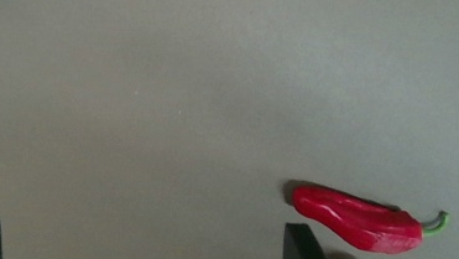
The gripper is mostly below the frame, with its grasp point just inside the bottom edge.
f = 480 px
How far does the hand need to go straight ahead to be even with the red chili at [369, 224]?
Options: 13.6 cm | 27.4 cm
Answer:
27.4 cm
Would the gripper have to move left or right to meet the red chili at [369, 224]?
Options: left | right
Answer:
right
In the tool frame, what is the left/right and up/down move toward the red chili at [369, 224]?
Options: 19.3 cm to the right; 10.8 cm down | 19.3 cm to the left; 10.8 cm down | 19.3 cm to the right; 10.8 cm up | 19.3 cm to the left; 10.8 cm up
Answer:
19.3 cm to the right; 10.8 cm down
